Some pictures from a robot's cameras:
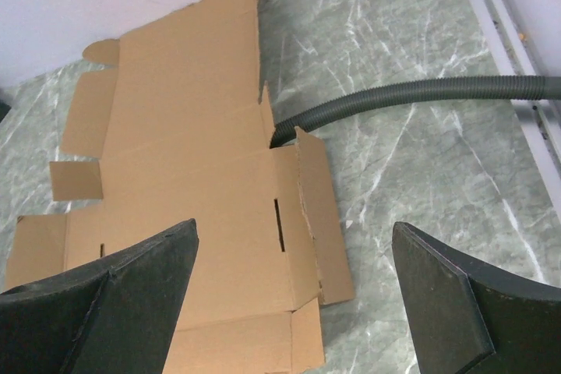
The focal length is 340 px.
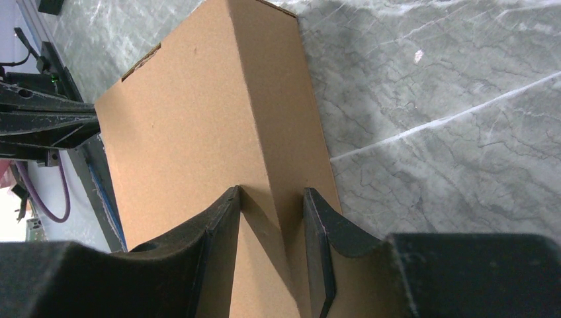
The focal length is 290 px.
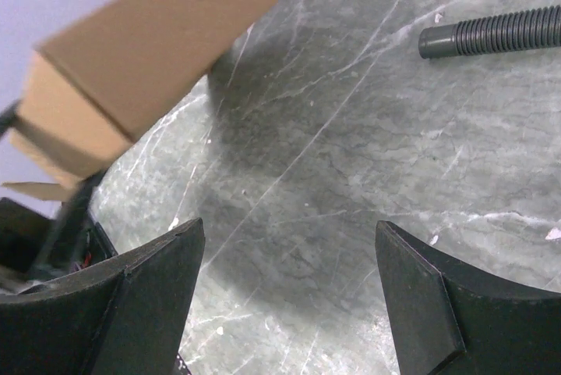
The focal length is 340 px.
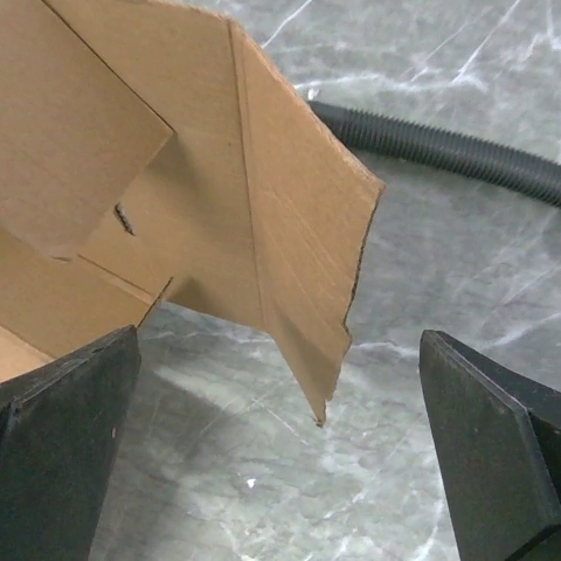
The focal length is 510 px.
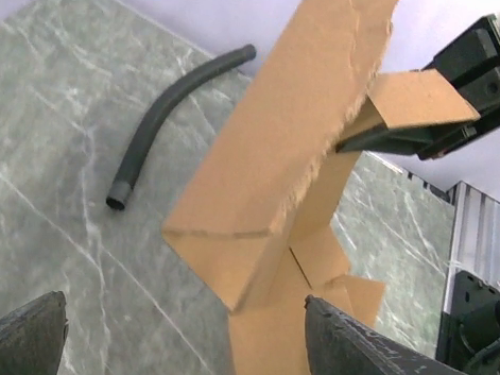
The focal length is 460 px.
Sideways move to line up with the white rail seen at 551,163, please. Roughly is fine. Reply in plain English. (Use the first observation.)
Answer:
The TCP must translate sideways to align with the white rail seen at 551,163, by 25 centimetres to the right.
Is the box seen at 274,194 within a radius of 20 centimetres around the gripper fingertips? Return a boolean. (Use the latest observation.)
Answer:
True
